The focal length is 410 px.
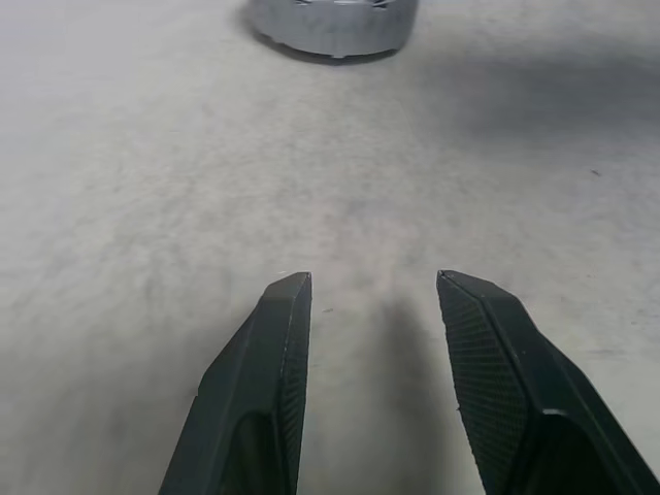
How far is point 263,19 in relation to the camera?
0.19 meters

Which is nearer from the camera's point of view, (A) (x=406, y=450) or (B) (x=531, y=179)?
(A) (x=406, y=450)

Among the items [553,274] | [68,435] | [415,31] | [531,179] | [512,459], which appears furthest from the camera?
[415,31]

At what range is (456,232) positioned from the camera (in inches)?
5.13

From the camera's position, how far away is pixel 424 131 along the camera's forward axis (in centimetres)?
16.3

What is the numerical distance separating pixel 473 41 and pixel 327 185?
0.14 meters

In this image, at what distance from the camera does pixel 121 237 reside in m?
0.12

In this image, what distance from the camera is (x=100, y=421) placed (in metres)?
0.09

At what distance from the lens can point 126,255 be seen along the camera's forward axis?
0.384ft

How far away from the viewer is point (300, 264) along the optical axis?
119 mm

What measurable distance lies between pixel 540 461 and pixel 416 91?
15.7 centimetres

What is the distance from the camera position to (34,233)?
120mm

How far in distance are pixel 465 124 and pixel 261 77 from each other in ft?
0.30

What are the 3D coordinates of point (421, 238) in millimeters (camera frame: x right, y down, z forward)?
(29, -4, 128)

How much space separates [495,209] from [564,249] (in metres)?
0.03

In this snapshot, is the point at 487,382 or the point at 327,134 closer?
the point at 487,382

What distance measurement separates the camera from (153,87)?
0.555 ft

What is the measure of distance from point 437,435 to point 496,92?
156 millimetres

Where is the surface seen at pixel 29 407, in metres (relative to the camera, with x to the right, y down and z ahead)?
(-0.067, 0.035, 0.089)

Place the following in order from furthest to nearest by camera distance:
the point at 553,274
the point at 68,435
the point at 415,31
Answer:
the point at 415,31
the point at 553,274
the point at 68,435

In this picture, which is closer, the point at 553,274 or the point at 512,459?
the point at 512,459

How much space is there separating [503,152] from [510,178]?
0.02m

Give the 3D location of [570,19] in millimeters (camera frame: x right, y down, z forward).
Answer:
(147, -141, 242)
